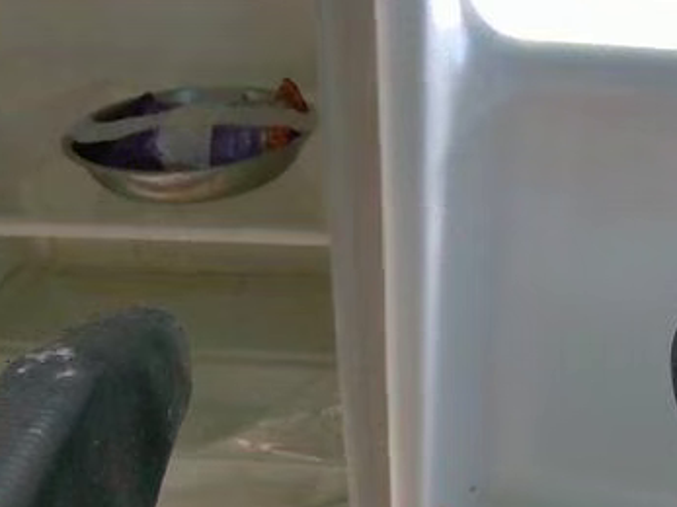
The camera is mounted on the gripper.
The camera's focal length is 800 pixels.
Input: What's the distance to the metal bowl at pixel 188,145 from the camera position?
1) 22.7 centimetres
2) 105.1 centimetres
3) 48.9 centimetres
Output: 3) 48.9 centimetres
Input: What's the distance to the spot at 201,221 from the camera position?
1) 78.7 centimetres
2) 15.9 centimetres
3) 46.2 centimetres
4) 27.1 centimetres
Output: 3) 46.2 centimetres
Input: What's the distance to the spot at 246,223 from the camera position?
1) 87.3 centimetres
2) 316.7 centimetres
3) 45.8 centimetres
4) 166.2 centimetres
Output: 3) 45.8 centimetres
